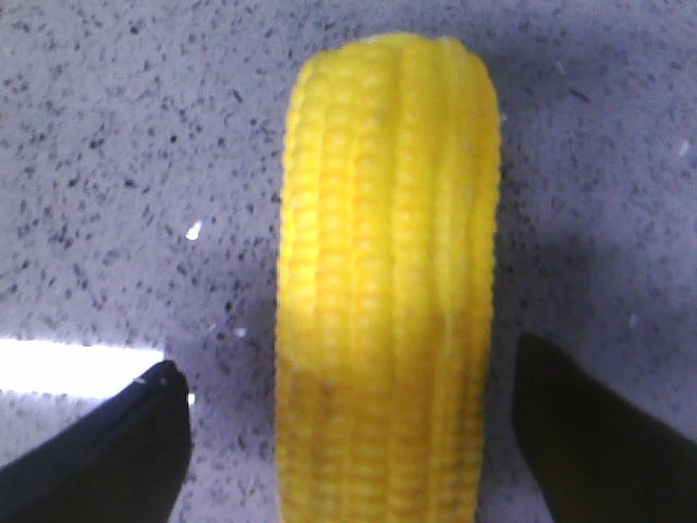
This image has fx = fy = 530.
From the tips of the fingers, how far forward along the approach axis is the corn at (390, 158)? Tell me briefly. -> Roughly 0.010 m.
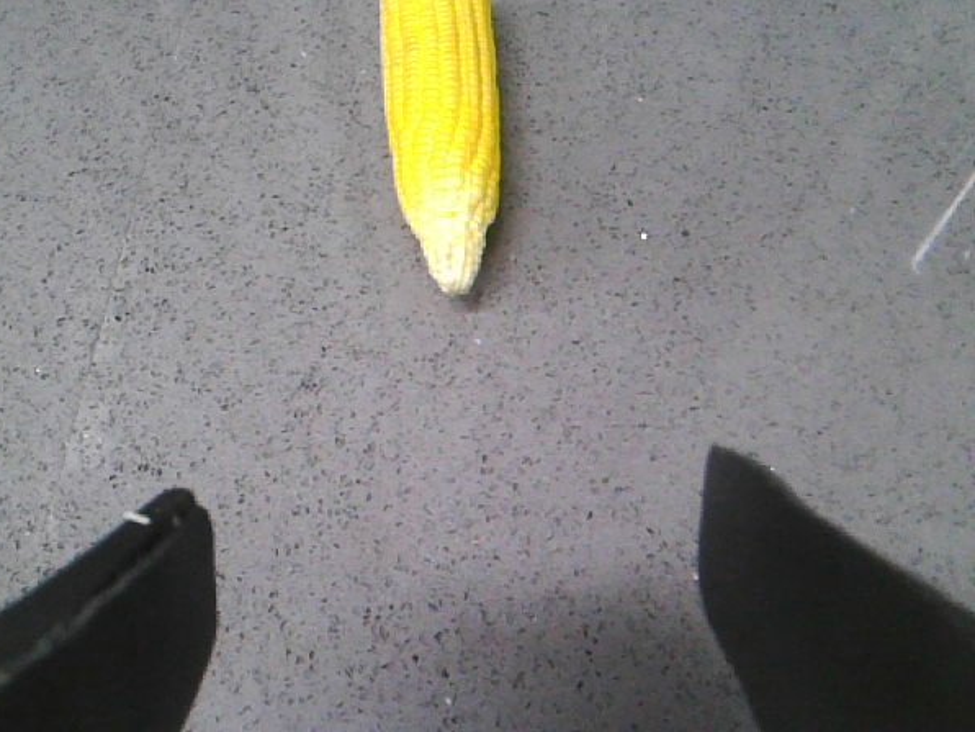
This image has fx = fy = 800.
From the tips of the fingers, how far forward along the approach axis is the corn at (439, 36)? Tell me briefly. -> Roughly 0.262 m.
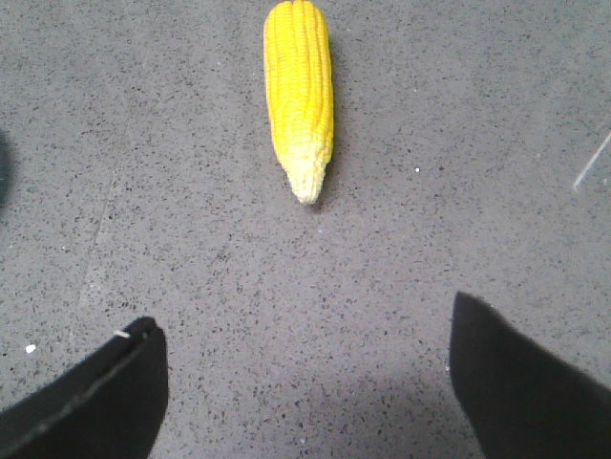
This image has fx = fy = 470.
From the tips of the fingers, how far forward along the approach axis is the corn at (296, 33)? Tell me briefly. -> Roughly 0.279 m.
